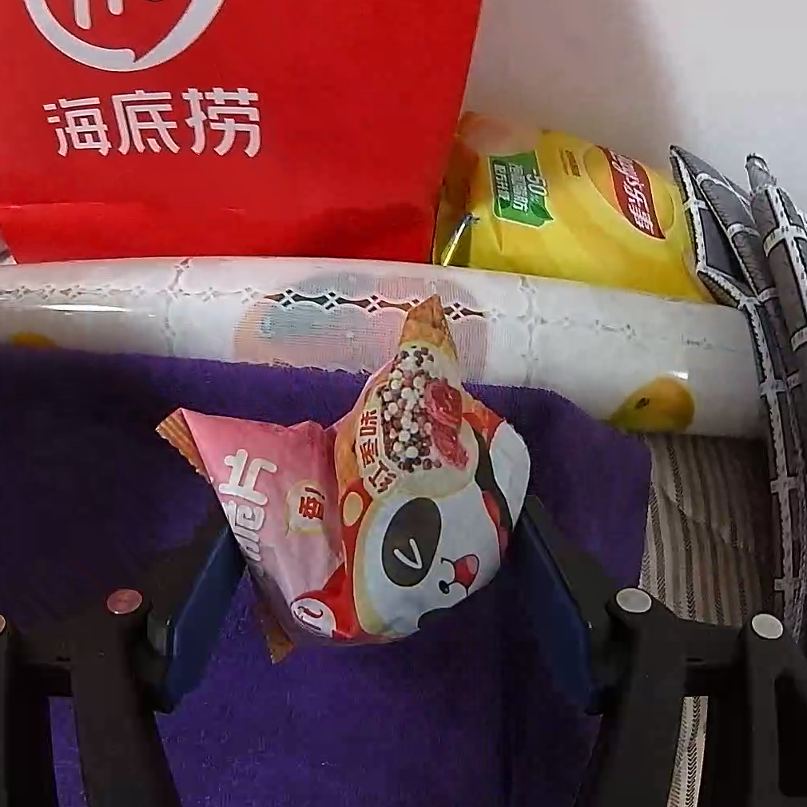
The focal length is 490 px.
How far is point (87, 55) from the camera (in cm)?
12.0
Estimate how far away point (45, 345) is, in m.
0.15
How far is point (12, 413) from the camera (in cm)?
15.9
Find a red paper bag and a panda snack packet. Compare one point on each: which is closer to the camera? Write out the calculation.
Red paper bag: at (184, 37), depth ≈ 11.8 cm
Panda snack packet: at (366, 523), depth ≈ 8.6 cm
Compare the depths: 8.6 < 11.8
Closer to the camera: panda snack packet
